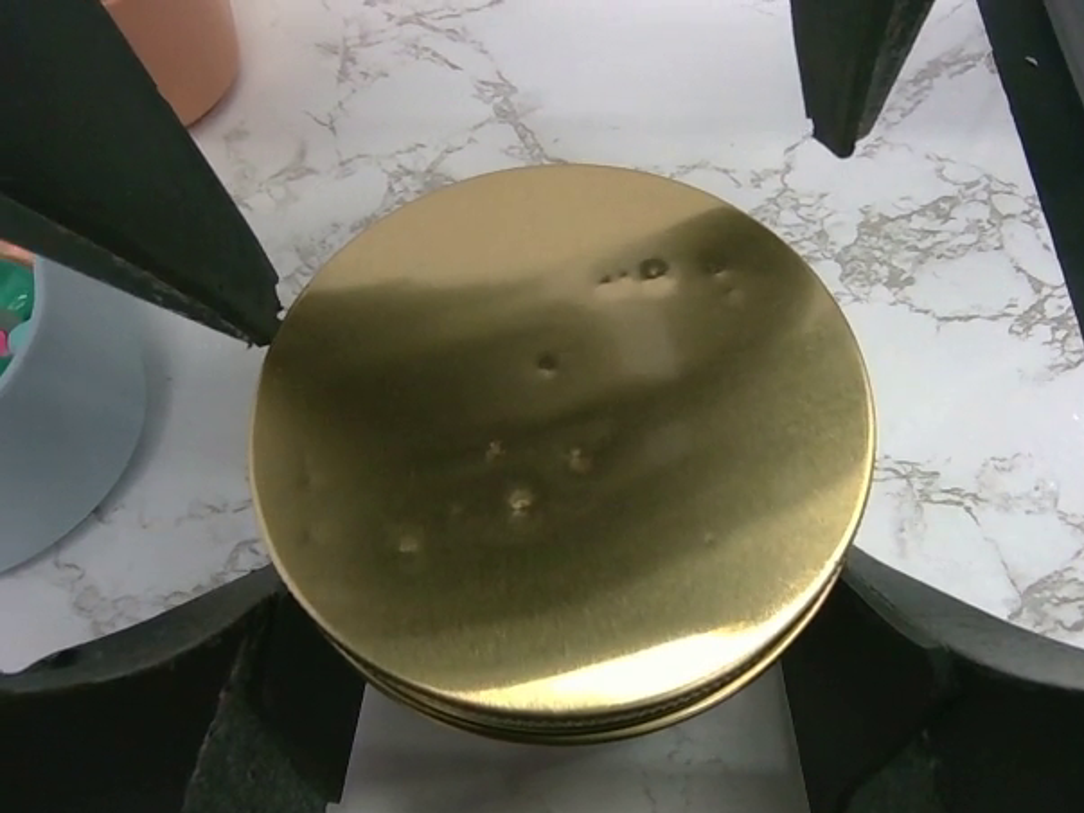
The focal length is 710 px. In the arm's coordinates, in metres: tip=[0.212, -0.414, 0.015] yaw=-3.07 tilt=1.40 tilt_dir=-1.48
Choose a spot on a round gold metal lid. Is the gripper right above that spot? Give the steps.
Round gold metal lid: at (565, 423)
Spot straight below the gripper: (577, 522)
Gap right in the image ~ 0.004 m
Gap up in the image ~ -0.012 m, ignoring height (the point only appears above the landing spot because of the viewpoint)
Image right, in the arm's axes = (cos(yaw), sin(yaw)) = (cos(-3.07), sin(-3.07)) = (-0.997, -0.072)
Image up, in the arm's axes = (-sin(yaw), cos(yaw)) = (0.072, -0.997)
Move = gap right * image right + gap up * image up = 0.004 * (-0.997, -0.072) + (-0.012) * (0.072, -0.997) = (-0.005, 0.012) m
Goal = tip + move = (0.212, -0.414) + (-0.005, 0.012) = (0.207, -0.402) m
Length of the move = sqrt((-0.005)**2 + 0.012**2) = 0.013 m
Lined up (within 0.02 m)? 0.013 < 0.02, so yes
